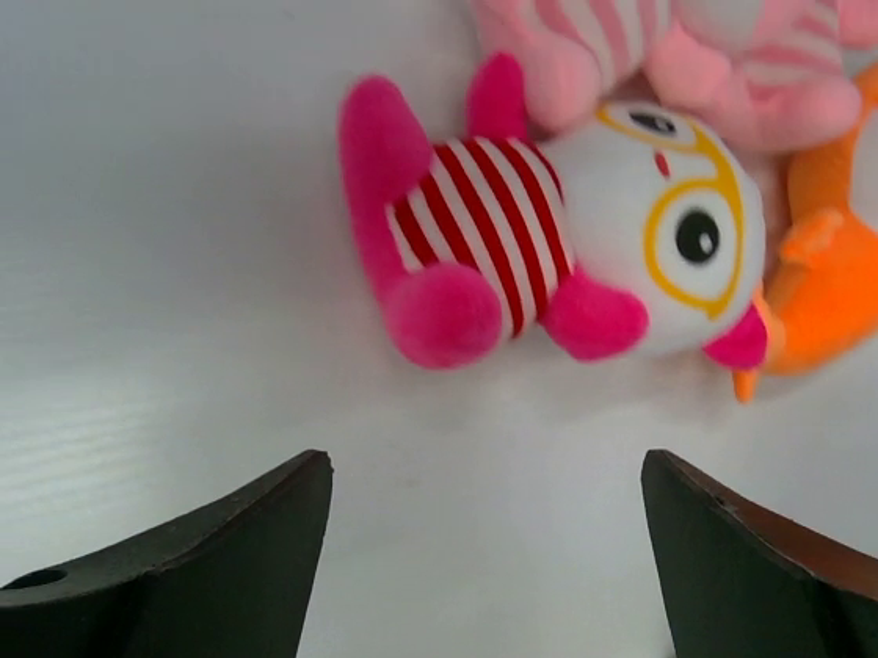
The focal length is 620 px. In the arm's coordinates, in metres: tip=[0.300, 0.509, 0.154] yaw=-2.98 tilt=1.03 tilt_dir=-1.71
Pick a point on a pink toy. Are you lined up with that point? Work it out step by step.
Pink toy: pixel (615, 234)
Spot straight below the gripper: (351, 450)
Gap right in the picture ≈ 0.081 m
Gap up in the picture ≈ 0.086 m
Picture right, in the arm's axes = (cos(yaw), sin(yaw)) = (cos(-2.98), sin(-2.98)) = (-0.987, -0.161)
Picture up, in the arm's axes = (-sin(yaw), cos(yaw)) = (0.161, -0.987)
Move = gap right × picture right + gap up × picture up = 0.081 × (-0.987, -0.161) + 0.086 × (0.161, -0.987) = (-0.066, -0.098) m
Target = tip + move = (0.300, 0.509) + (-0.066, -0.098) = (0.234, 0.411) m
Length of the move = √((-0.066)² + (-0.098)²) = 0.118 m
Lined up (within 0.02 m)? 0.118 ≥ 0.02, so no
